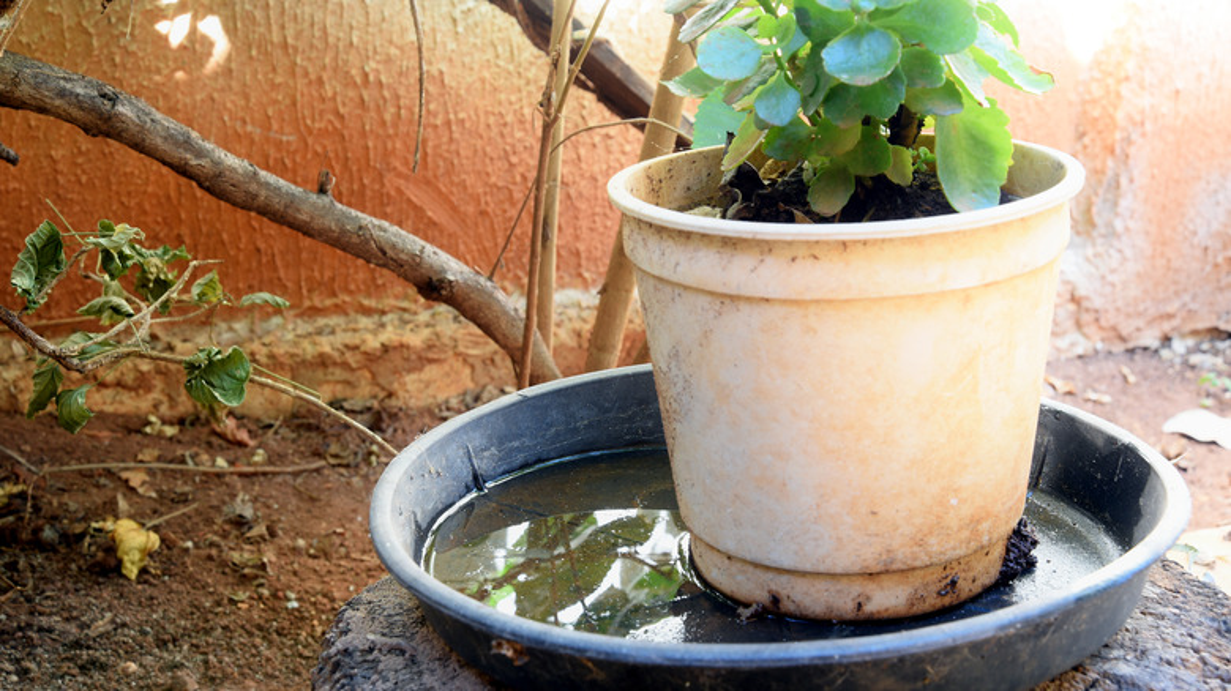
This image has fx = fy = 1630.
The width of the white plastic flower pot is 22.2 centimeters.
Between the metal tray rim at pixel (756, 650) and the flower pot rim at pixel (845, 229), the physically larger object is the metal tray rim.
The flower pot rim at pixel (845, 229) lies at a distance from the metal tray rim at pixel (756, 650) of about 17.5 centimeters.
